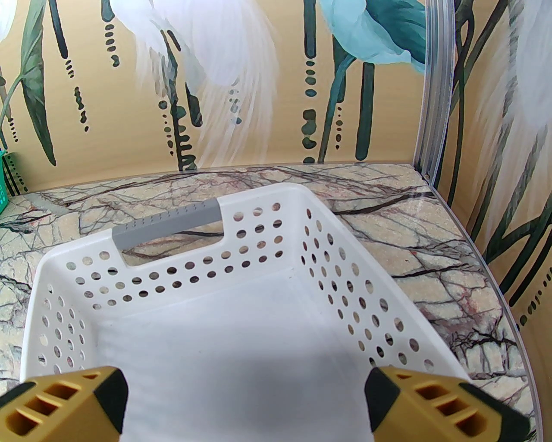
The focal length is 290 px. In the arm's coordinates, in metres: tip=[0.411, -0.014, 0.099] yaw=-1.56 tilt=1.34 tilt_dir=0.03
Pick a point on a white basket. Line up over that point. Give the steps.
White basket: at (168, 222)
Going straight down, the gripper lands at: (263, 417)
Offset right in the image ≈ -0.059 m
Offset up in the image ≈ 0.113 m
Image right, in the arm's axes = (cos(yaw), sin(yaw)) = (cos(-1.56), sin(-1.56)) = (0.011, -1.000)
Image up, in the arm's axes = (-sin(yaw), cos(yaw)) = (1.000, 0.011)
Move = offset right × image right + offset up × image up = -0.059 × (0.011, -1.000) + 0.113 × (1.000, 0.011) = (0.112, 0.060) m
Target = tip + move = (0.411, -0.014) + (0.112, 0.060) = (0.523, 0.046) m
Length of the move = √(0.112² + 0.060²) = 0.127 m
Lined up before the move (within 0.02 m)? 0.127 ≥ 0.02, so no
